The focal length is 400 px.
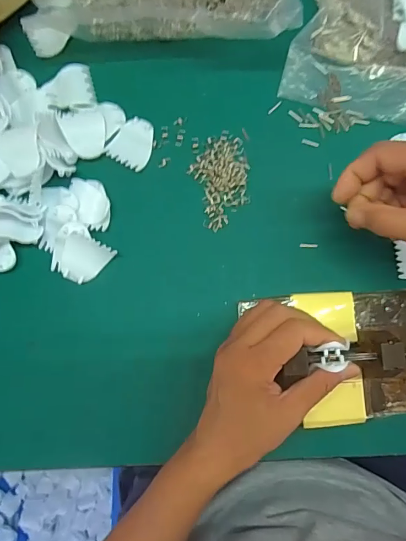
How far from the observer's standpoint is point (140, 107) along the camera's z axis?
372 millimetres

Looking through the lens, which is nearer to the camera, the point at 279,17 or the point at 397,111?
the point at 279,17

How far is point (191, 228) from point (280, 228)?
3.12 inches

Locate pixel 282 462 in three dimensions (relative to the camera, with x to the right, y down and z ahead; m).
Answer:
(0.081, 0.193, 0.394)

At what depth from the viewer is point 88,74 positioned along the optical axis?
1.247 feet

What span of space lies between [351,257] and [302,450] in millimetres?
202

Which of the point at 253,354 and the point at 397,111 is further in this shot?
the point at 397,111

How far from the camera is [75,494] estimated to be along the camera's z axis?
3.094ft

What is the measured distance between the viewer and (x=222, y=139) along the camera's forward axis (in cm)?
36.4

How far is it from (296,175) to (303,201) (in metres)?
0.03

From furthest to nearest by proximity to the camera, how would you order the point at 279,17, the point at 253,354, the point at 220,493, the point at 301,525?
the point at 220,493 → the point at 301,525 → the point at 279,17 → the point at 253,354

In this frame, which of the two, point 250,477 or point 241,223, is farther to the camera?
point 250,477

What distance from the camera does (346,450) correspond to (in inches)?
15.47

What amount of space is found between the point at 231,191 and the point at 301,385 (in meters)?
0.18

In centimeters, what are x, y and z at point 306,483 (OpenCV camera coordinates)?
(10.4, 21.4, 39.2)

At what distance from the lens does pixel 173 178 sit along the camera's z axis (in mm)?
364

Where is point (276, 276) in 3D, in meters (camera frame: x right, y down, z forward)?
(0.065, 0.005, 0.351)

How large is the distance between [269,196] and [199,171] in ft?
0.22

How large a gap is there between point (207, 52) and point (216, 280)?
217mm

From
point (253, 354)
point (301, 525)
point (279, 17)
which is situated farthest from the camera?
point (301, 525)

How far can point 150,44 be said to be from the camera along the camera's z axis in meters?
0.39

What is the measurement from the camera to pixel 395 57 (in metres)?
0.36

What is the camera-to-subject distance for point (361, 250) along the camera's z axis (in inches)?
13.46
